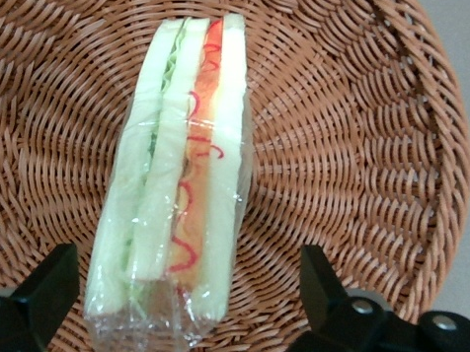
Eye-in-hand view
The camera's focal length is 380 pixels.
<question>What lateral offset do the fingertips have to make up to be aligned with the sandwich at (174, 182)? Reply in plain English.</question>
<answer>Close to 5 millimeters left.</answer>
<question>Teleop check: in the wrist view, should I jog up or down to line up with the sandwich at (174, 182), and how far? Reply in plain English.</question>
<answer>Shift 35 millimeters up to line up.</answer>
